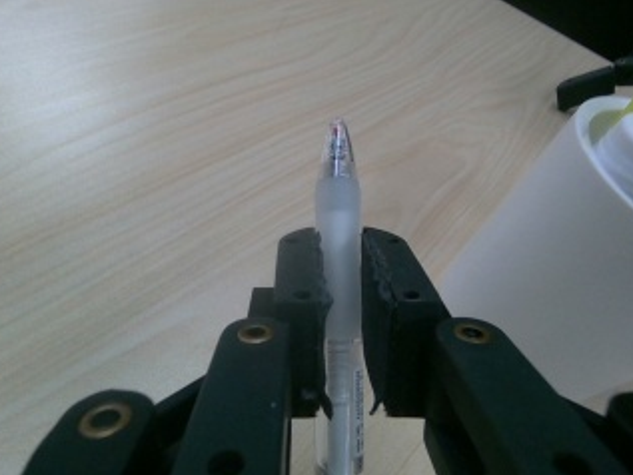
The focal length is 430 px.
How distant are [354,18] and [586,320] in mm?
317

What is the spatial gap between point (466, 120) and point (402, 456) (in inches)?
9.43

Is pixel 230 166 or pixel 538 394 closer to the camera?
pixel 538 394

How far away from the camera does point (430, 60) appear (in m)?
0.360

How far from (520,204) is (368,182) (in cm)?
9.8

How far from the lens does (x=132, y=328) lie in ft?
0.525

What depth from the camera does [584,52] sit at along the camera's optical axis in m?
0.466

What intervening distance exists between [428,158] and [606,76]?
0.186 meters

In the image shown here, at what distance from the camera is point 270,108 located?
0.265m

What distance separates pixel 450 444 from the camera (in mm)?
71

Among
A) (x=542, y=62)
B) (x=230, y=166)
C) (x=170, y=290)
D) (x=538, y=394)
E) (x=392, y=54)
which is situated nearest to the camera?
(x=538, y=394)

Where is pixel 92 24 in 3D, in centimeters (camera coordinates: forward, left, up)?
(27.0, 14.4, 13.6)

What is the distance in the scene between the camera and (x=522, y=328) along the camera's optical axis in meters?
0.164

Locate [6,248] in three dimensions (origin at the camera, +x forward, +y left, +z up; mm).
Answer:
(165, 123, -4)

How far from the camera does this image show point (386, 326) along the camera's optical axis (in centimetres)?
7.9

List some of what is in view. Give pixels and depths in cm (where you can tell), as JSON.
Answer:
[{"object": "cup", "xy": [572, 288], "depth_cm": 14.3}, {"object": "frosted clear pen", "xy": [338, 198]}]

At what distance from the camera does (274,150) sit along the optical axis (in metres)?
0.242

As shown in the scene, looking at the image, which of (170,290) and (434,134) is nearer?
(170,290)
